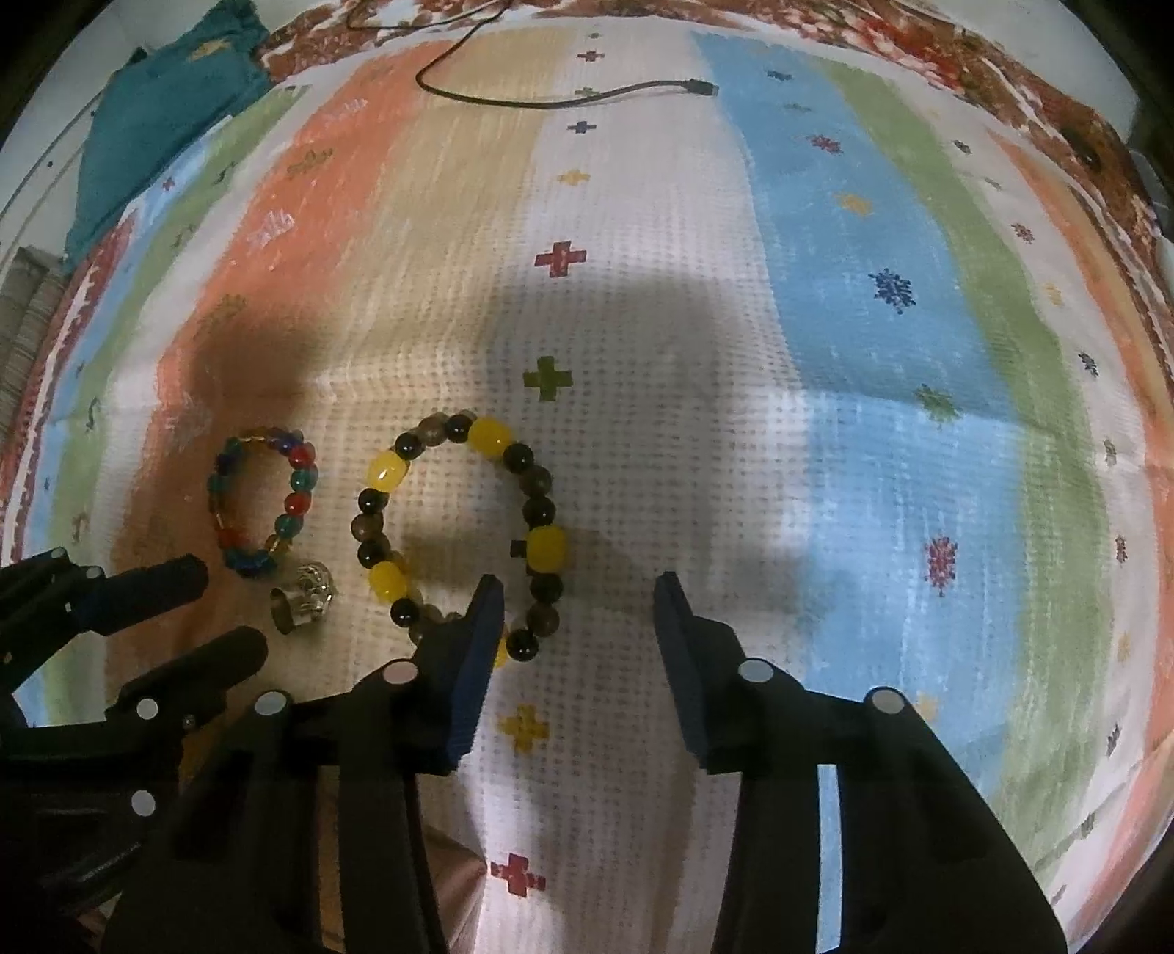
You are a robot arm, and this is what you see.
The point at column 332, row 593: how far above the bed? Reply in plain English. Relative to the bed, the height of the point at column 332, row 593 is 0.0 inches.
